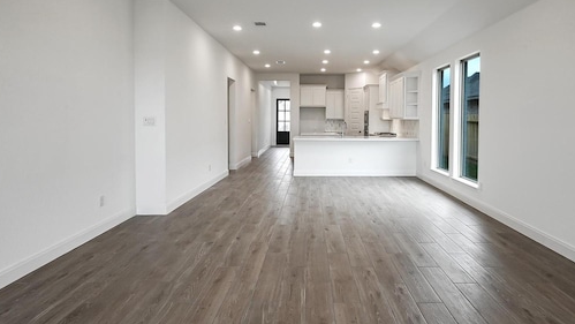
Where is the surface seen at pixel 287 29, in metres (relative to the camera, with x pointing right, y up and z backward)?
(0.01, 2.21, -6.37)

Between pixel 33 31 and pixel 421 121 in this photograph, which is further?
pixel 421 121

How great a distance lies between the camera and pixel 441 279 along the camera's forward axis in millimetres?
2770

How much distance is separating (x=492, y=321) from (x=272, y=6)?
4455mm

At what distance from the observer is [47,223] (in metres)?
3.30

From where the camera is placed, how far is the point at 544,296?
243 centimetres

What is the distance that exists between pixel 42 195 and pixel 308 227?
8.16 ft

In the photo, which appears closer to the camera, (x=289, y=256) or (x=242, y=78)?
(x=289, y=256)

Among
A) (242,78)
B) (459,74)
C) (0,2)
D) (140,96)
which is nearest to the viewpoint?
(0,2)

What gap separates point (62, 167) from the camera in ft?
11.4

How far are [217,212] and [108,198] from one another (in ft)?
4.22

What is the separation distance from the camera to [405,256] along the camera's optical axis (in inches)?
130

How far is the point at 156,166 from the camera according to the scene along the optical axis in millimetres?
4893

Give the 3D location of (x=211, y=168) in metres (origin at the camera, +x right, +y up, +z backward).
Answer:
(-1.38, -0.13, -7.11)

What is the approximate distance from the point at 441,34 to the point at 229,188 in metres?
4.36

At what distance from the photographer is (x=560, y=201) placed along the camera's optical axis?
331 cm

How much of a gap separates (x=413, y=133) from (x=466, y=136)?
257cm

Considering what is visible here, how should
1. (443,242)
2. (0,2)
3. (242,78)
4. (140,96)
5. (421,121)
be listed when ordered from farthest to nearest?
1. (242,78)
2. (421,121)
3. (140,96)
4. (443,242)
5. (0,2)

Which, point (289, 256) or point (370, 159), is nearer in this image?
point (289, 256)

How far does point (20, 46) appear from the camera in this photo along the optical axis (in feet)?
9.79

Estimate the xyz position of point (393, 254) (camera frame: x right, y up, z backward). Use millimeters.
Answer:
(958, -831, -3357)

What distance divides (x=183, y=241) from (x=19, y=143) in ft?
5.20

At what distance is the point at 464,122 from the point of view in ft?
19.5
